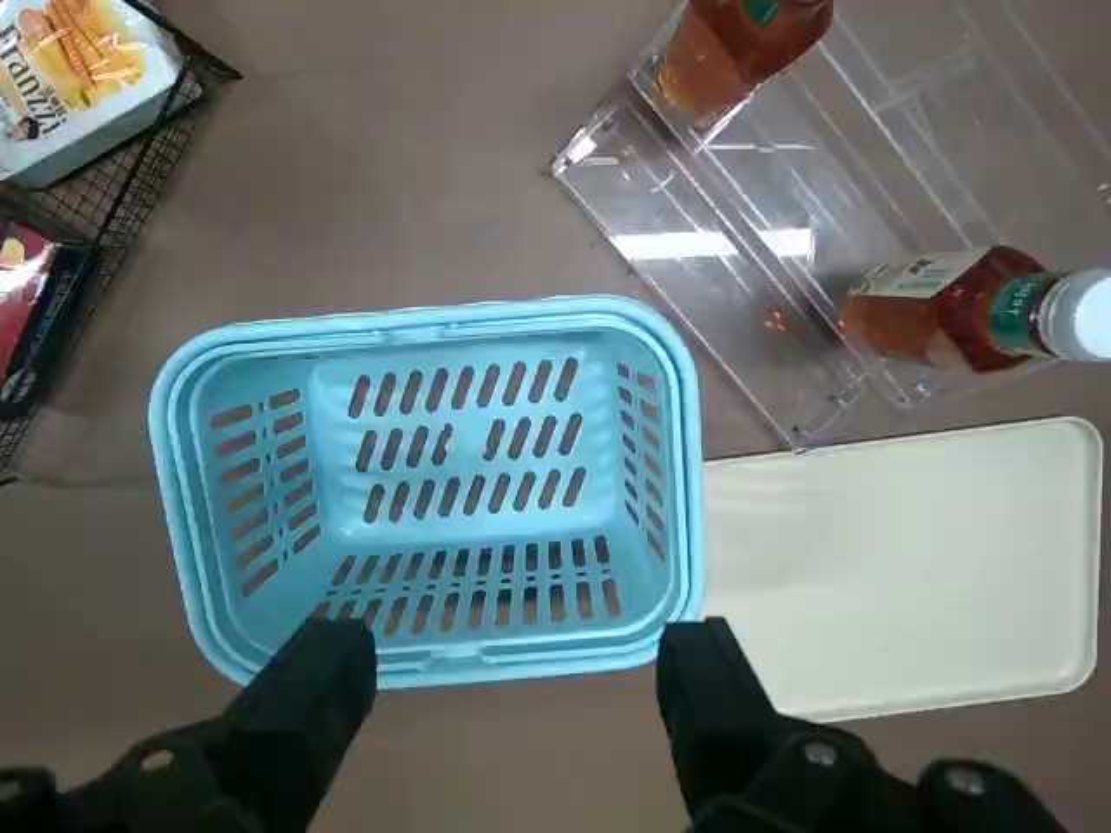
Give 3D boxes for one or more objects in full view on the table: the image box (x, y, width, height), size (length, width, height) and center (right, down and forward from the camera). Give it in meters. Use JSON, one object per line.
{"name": "light blue plastic basket", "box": [149, 297, 556, 390], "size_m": [0.317, 0.230, 0.180], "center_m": [-0.072, 0.038, 0.488]}

